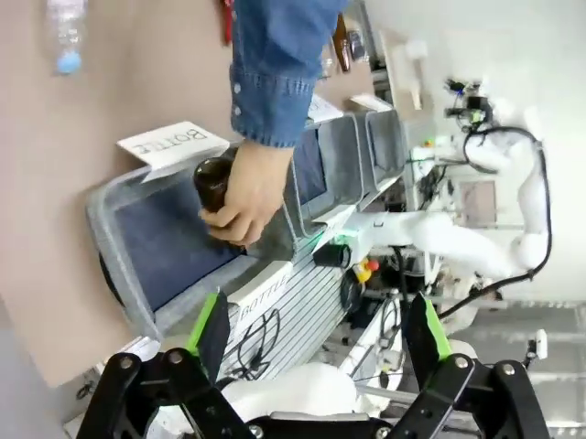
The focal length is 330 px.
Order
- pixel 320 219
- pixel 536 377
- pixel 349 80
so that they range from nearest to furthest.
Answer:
pixel 320 219 → pixel 349 80 → pixel 536 377

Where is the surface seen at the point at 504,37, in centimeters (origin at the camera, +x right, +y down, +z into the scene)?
(225.6, -199.9, 261.5)

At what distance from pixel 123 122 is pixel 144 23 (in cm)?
17.2

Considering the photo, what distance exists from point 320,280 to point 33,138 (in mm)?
960

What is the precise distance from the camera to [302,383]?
44.6 cm

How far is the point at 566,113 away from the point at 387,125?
308.5cm

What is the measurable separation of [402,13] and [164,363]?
4062 mm

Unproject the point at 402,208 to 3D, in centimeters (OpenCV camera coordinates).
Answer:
(73.7, -11.0, 215.9)

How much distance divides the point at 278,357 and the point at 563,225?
3.623 metres

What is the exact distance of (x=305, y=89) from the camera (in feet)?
1.062

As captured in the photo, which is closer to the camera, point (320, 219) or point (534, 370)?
point (320, 219)

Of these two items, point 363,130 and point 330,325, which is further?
point 330,325

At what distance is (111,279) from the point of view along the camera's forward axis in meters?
0.372

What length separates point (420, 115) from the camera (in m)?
2.298

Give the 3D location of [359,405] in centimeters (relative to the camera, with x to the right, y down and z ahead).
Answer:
(25.1, 68.9, 111.7)

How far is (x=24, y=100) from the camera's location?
291 mm

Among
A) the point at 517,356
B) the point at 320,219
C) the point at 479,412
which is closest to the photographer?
the point at 479,412

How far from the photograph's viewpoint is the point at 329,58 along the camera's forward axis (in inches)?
33.85

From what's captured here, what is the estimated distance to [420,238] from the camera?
98.7 centimetres

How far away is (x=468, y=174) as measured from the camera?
277.3 centimetres

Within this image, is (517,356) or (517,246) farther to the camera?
(517,356)

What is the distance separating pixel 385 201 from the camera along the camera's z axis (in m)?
2.335

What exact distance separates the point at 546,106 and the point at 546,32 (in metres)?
0.852
